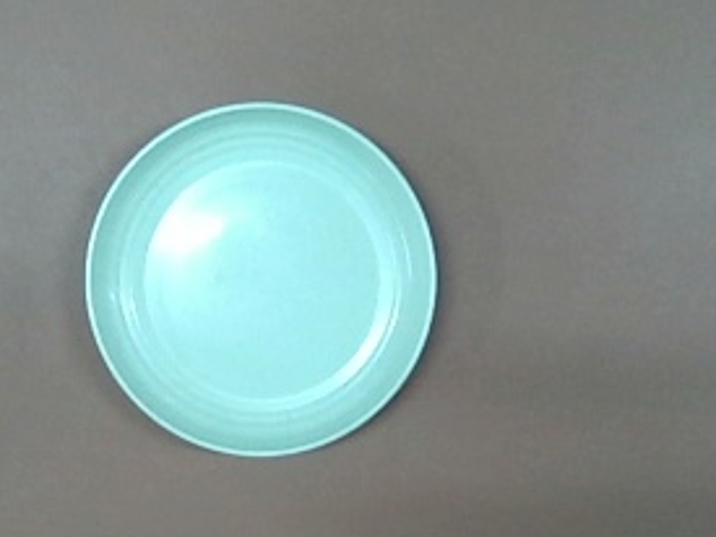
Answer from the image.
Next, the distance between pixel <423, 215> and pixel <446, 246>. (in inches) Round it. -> 1 in.
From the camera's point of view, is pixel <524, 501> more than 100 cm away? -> No.
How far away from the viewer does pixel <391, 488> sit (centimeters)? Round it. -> 60 cm.
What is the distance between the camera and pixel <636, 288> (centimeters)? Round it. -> 61 cm.
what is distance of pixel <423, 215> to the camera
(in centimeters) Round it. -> 60 cm.
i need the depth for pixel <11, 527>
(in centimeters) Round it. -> 59 cm.
